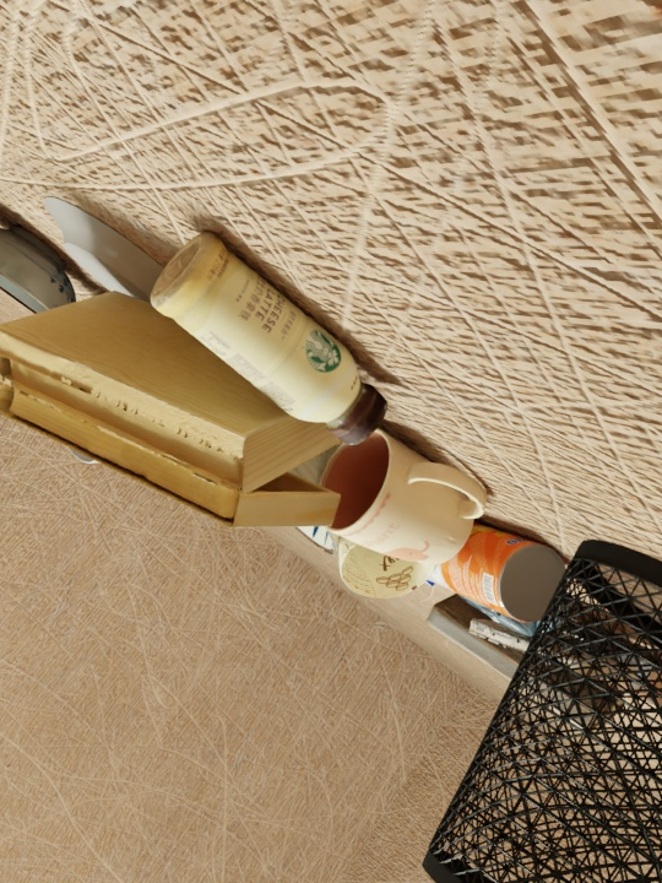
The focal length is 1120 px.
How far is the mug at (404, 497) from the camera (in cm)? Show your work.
Edges: (326, 466), (468, 538)
Actual size: about 12.0 cm
Size in the image = sqrt((468 - 326)^2 + (538 - 466)^2) = 159 px
Distance from the camera = focal length * actual size / size in the image = 1120 * 12.0 / 159 = 84.5 cm
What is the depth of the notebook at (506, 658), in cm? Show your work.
Edges: (433, 606), (621, 701)
Actual size: about 22.6 cm
Size in the image = sqrt((621 - 433)^2 + (701 - 606)^2) = 211 px
Distance from the camera = focal length * actual size / size in the image = 1120 * 22.6 / 211 = 120.0 cm
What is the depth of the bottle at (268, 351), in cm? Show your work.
Edges: (170, 259), (372, 431)
Actual size: about 16.5 cm
Size in the image = sqrt((372 - 170)^2 + (431 - 259)^2) = 265 px
Distance from the camera = focal length * actual size / size in the image = 1120 * 16.5 / 265 = 69.7 cm
